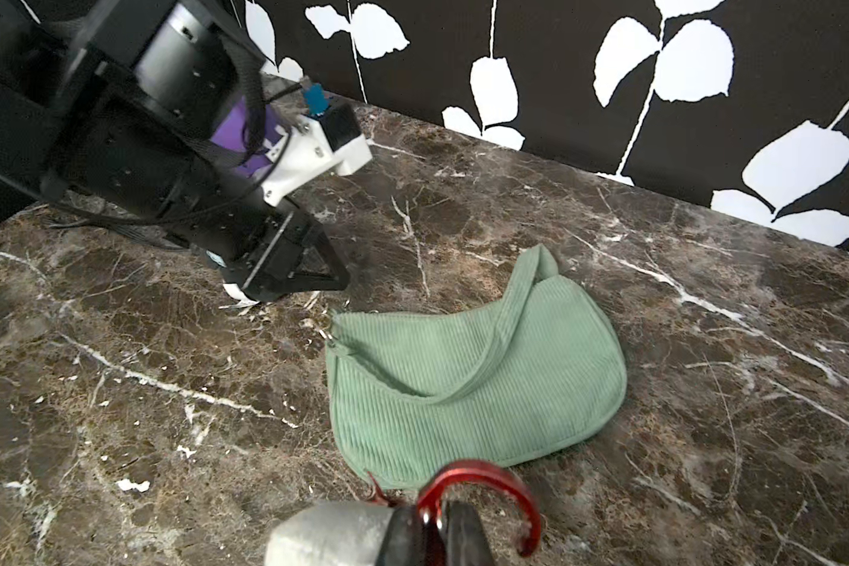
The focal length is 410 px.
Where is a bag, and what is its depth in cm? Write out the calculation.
Pixel: (497, 382)
Endpoints: (331, 422), (611, 326)
Apparent span = sqrt((611 - 331)^2 + (422 - 326)^2) = 296 px
Real span ≈ 26.6 cm
Distance from the camera = focal length * real span / apparent span = 410 * 26.6 / 296 = 36.8 cm
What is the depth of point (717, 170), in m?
0.470
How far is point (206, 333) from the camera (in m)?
0.429
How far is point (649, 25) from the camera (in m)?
0.420
